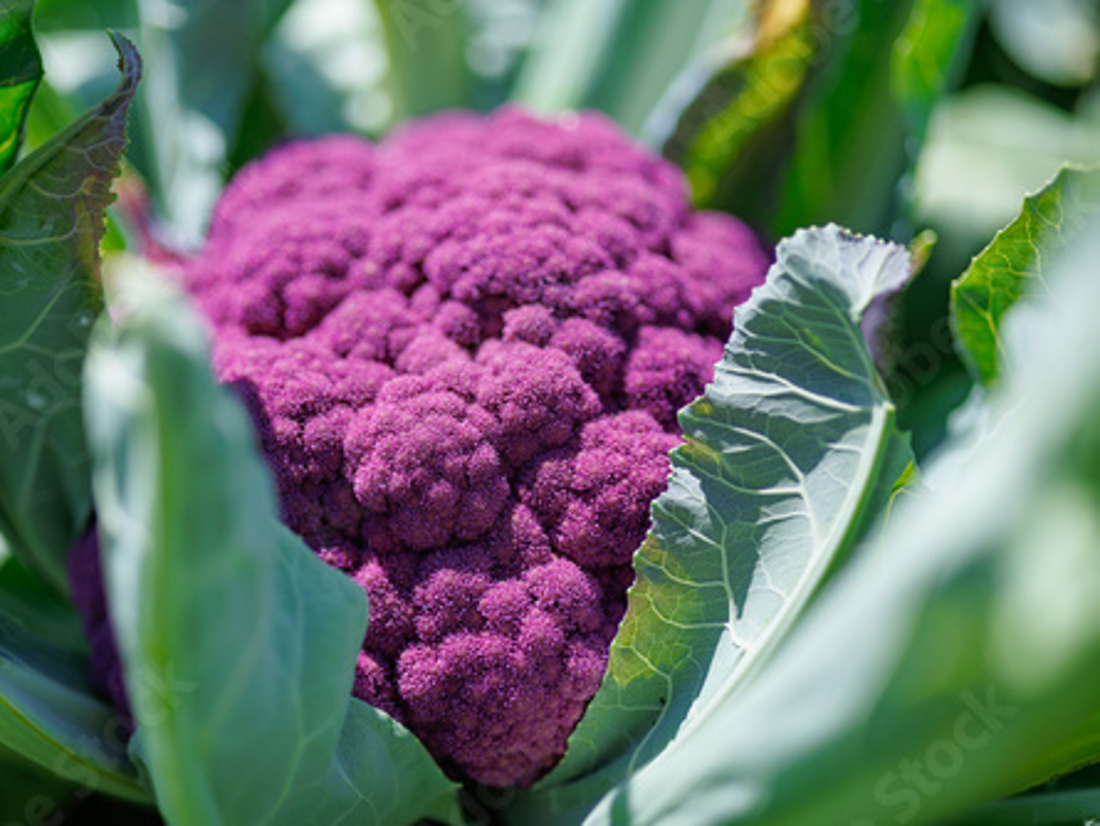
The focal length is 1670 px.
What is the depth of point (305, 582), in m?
0.318
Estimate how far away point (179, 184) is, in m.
0.493
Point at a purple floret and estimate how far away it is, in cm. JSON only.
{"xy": [473, 396], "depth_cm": 38.4}
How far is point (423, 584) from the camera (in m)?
0.372
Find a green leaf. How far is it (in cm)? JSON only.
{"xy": [38, 322], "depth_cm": 39.1}
